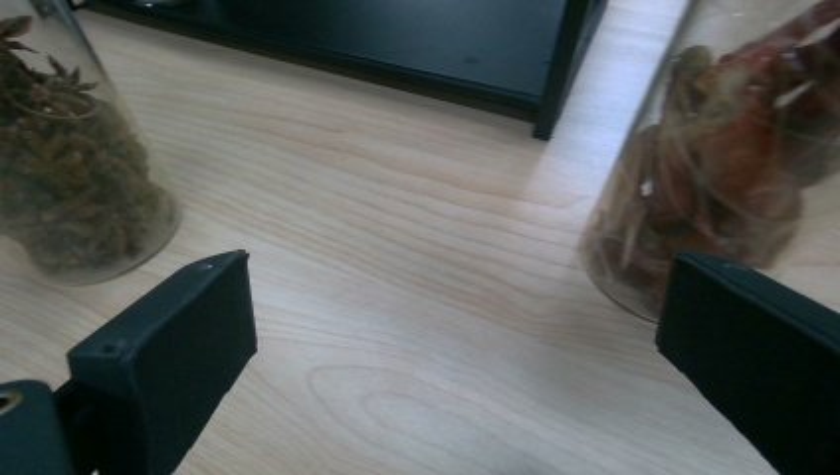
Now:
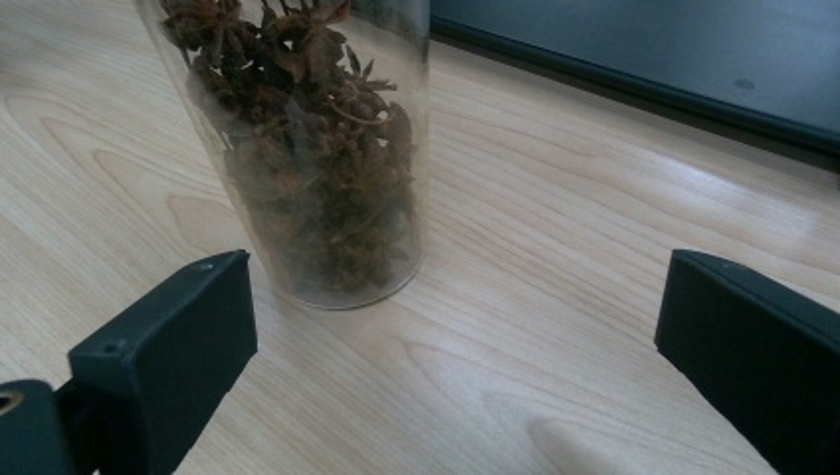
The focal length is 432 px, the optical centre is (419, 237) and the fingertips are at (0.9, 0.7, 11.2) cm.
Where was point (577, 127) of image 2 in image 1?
[336, 109]
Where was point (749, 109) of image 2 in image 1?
[475, 82]
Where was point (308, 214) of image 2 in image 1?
[5, 198]
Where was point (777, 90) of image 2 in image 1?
[496, 62]
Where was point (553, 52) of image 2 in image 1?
[301, 44]
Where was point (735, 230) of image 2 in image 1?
[445, 176]
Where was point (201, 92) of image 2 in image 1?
out of view
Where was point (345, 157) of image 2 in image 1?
[23, 145]
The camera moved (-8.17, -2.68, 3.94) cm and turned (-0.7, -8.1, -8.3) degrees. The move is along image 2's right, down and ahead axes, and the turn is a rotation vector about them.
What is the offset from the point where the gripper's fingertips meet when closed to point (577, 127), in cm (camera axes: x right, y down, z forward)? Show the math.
Same point in image 1: (336, 109)
Lens distortion: small
Without the rotation = (336, 109) rotated by (0.7, 8.1, 8.3) degrees = (417, 99)
Parallax in x = 417 − 577 = -160 px
Pixels from centre = 417 − 419 = -2 px
Depth = (focal length × move right − pixels from centre × move ahead) / parallax = (432 × (-8.17) − (-2) × 3.94) / (-160) = (-3529.44 − (-7.88)) / (-160) = -3521.56 / (-160) = 22.0 cm
Right of the camera = (x − centre x) × depth / focal length = (577 − 419) × 22.0 / 432 = 8.0 cm
Down from the camera = (y − centre y) × depth / focal length = (127 − 237) × 22.0 / 432 = -5.6 cm
Offset = (right, down, depth) − fingertips = (8.0, -5.6, 22.0) − (0.9, 0.7, 11.2) = (7.1, -6.3, 10.8) cm
Between the fingers? no
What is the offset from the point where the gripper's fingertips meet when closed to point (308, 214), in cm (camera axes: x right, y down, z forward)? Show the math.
Same point in image 1: (5, 198)
Lens distortion: small
Without the rotation = (5, 198) rotated by (0.7, 8.1, 8.3) degrees = (117, 148)
Parallax in x = 117 − 308 = -191 px
Pixels from centre = 117 − 419 = -302 px
Depth = (focal length × move right − pixels from centre × move ahead) / parallax = (432 × (-8.17) − (-302) × 3.94) / (-191) = (-3529.44 − (-1189.88)) / (-191) = -2339.56 / (-191) = 12.2 cm
Right of the camera = (x − centre x) × depth / focal length = (308 − 419) × 12.2 / 432 = -3.1 cm
Down from the camera = (y − centre y) × depth / focal length = (214 − 237) × 12.2 / 432 = -0.6 cm
Offset = (right, down, depth) − fingertips = (-3.1, -0.6, 12.2) − (0.9, 0.7, 11.2) = (-4.0, -1.3, 1.0) cm
Between the fingers? maybe
